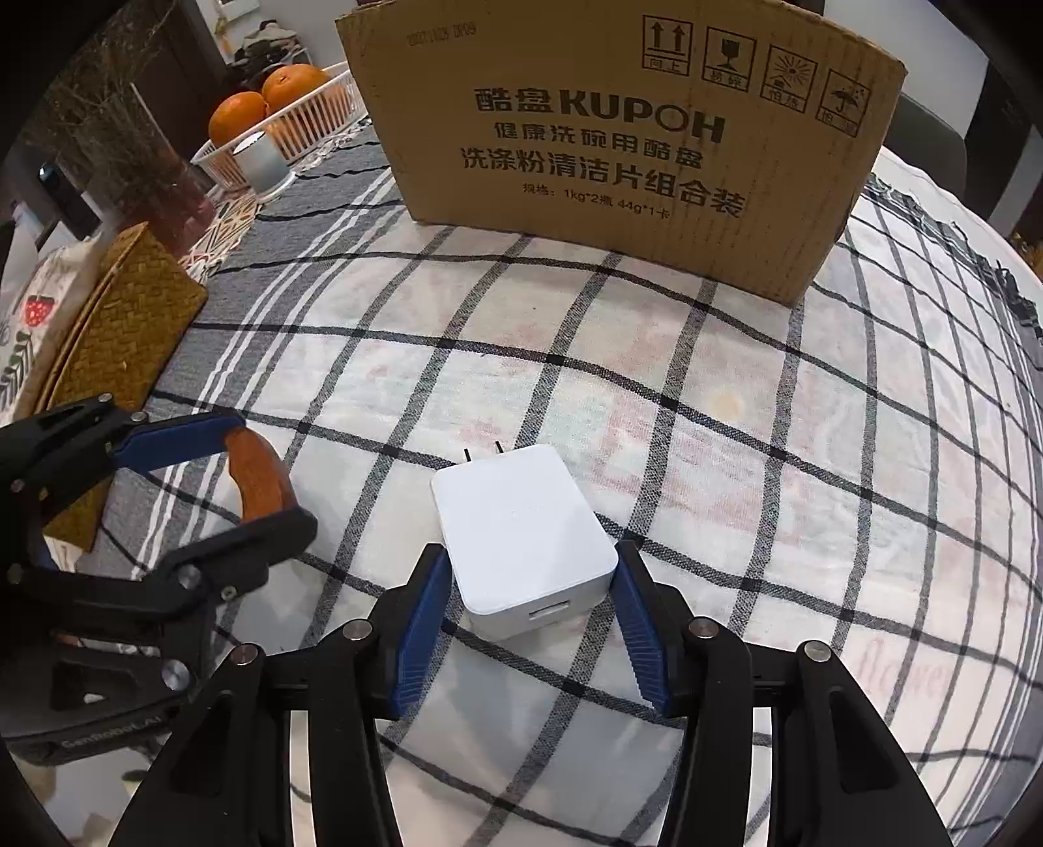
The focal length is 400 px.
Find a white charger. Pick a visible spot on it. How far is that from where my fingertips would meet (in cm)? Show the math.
Where the fingertips would meet: at (531, 559), depth ≈ 12.9 cm
White charger: at (534, 559), depth ≈ 10.5 cm
Ahead = object depth - fingertip depth = 10.5 - 12.9 = -2.4 cm
Right of the fingertips ≈ 0.1 cm
Down from the fingertips ≈ -0.7 cm
Total distance = √(ahead² + right² + down²) = √((-2.4)² + 0.1² + (-0.7)²) = 2.5 cm
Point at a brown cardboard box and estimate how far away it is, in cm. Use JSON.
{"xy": [704, 136], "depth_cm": 10.7}
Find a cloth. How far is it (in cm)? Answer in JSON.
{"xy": [827, 468], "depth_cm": 14.1}
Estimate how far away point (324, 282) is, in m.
0.215
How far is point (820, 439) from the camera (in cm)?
14.6
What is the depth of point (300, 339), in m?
0.200
